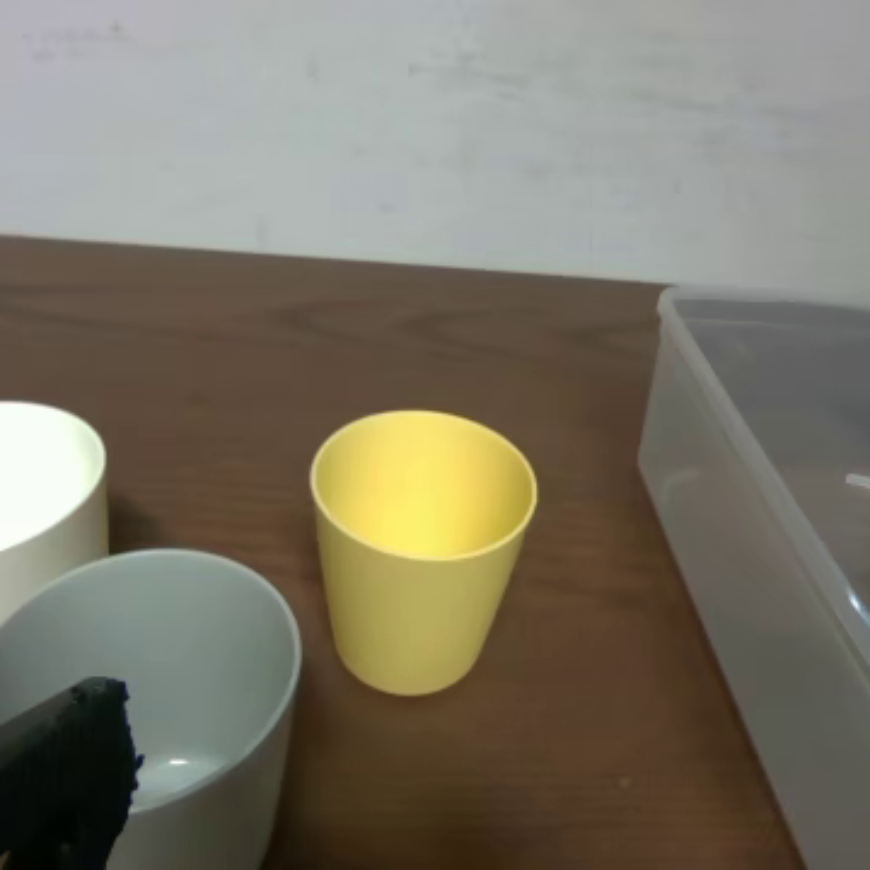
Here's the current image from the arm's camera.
If you covered the half of the photo that does show the part of the container at pixel [832, 426], which half would stay visible, right or left?

Left

Would tapping the container at pixel [832, 426] from the right move it closer to the middle of the image?

Yes

